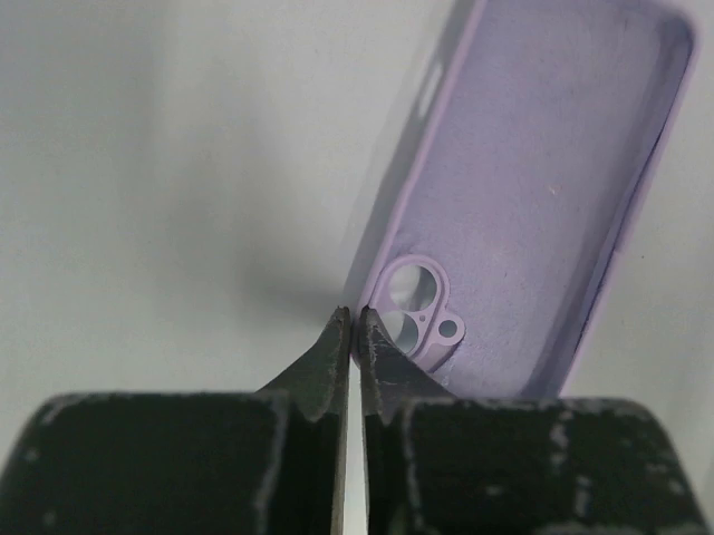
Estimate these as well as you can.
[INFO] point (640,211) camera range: 18.5 centimeters.
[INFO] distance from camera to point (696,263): 20.5 centimeters.
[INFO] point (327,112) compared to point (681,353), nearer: Point (327,112).
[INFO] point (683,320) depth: 20.9 centimeters.
